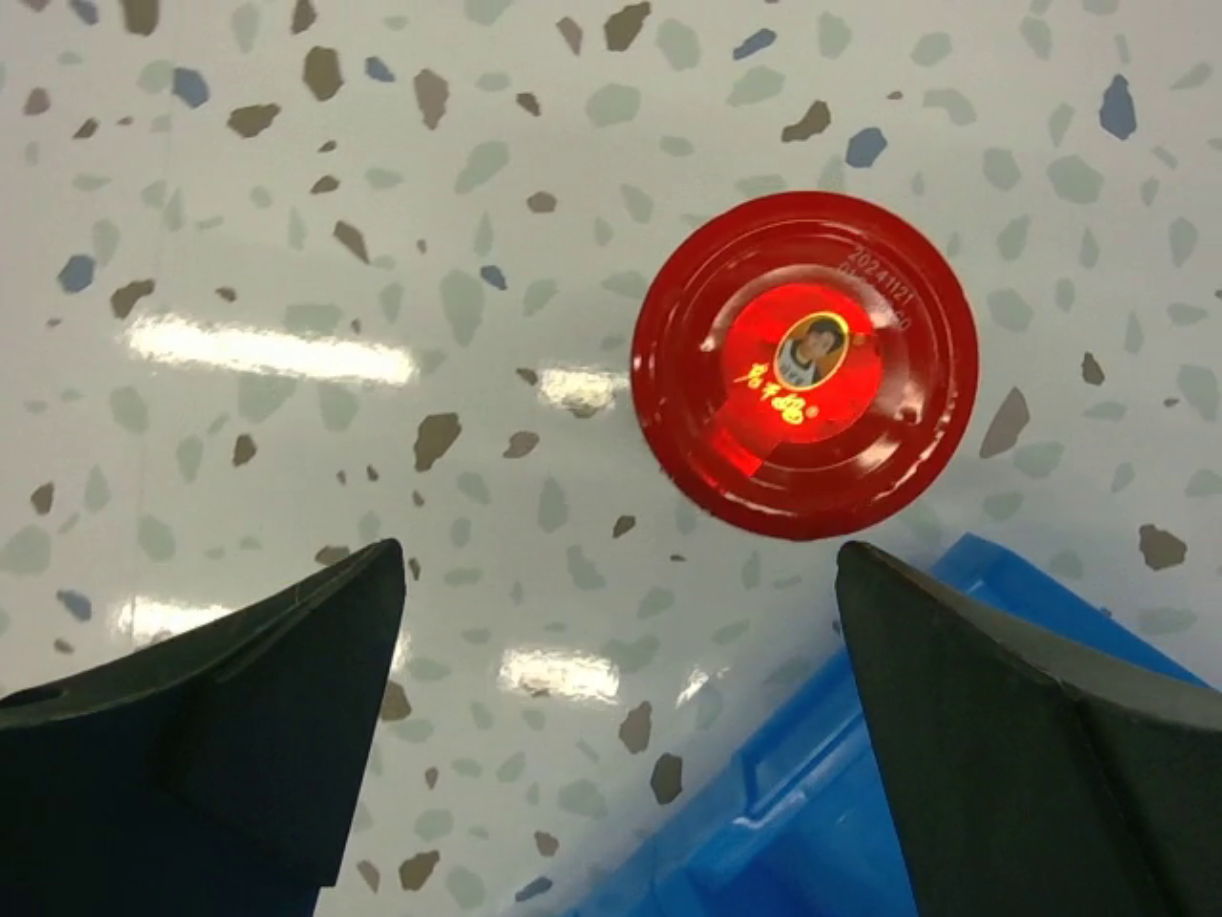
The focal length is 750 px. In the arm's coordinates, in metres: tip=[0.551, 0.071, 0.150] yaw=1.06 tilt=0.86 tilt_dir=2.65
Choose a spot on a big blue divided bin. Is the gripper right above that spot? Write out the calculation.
Big blue divided bin: pixel (745, 826)
Going straight down, the gripper lands at: (633, 513)
Error right in the picture: about 0.035 m
Error up in the picture: about -0.093 m
Picture right, in the arm's axes = (cos(yaw), sin(yaw)) = (cos(1.06), sin(1.06)) = (0.489, 0.872)
Picture up, in the arm's axes = (-sin(yaw), cos(yaw)) = (-0.872, 0.489)
Move = error right * picture right + error up * picture up = 0.035 * (0.489, 0.872) + (-0.093) * (-0.872, 0.489) = (0.098, -0.015) m
Goal = tip + move = (0.551, 0.071) + (0.098, -0.015) = (0.649, 0.056) m
Distance to move = sqrt(0.098^2 + (-0.015)^2) = 0.099 m
Lined up (within 0.02 m)? 0.099 >= 0.02, so no
